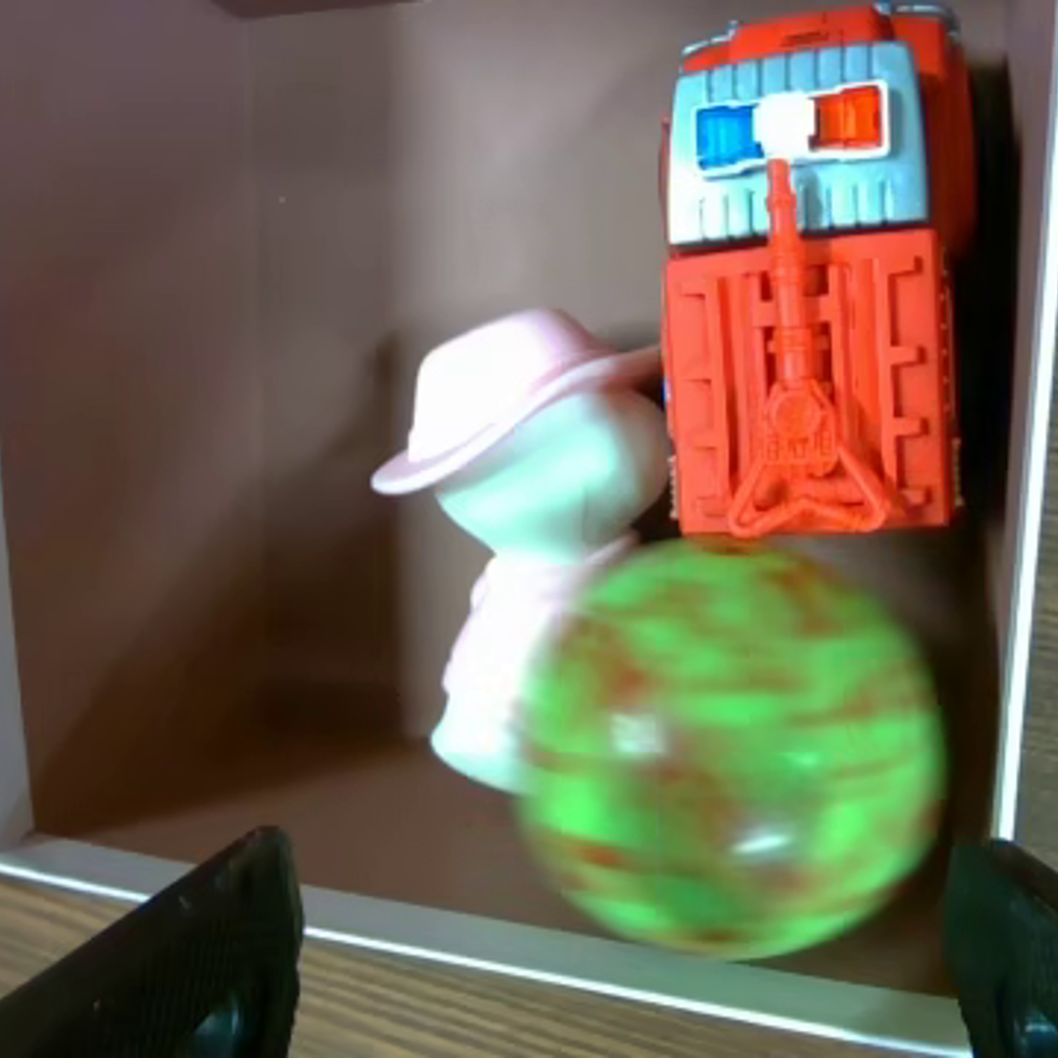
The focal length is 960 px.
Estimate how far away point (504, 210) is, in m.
0.234
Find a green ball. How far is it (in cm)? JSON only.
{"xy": [730, 794], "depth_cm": 14.3}
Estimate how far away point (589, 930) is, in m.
0.163
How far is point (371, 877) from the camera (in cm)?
18.1
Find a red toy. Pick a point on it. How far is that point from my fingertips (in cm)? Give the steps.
Where the fingertips would meet: pixel (644, 875), depth: about 9.5 cm
Red toy: pixel (821, 136), depth: about 14.5 cm
Forward = object depth - fingertip depth = 14.5 - 9.5 = 5.0 cm
Right of the fingertips: about 2.7 cm
Down from the fingertips: about -9.4 cm
Distance = sqrt(forward^2 + right^2 + down^2) = sqrt(5.0^2 + 2.7^2 + (-9.4)^2) = 11.0 cm
